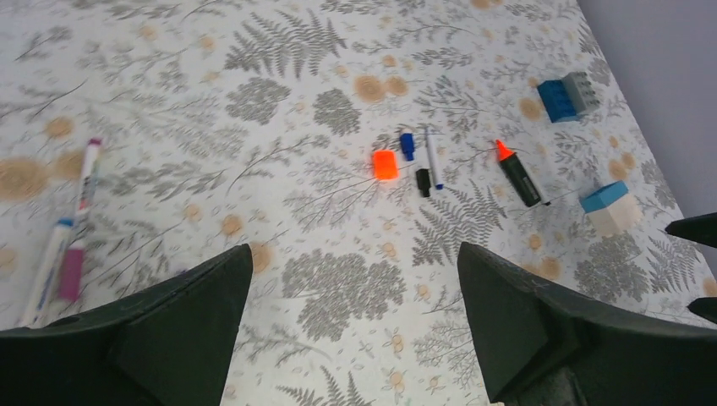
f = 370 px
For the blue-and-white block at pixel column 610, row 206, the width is 0.071 meters.
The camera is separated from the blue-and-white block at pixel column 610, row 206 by 0.499 meters.
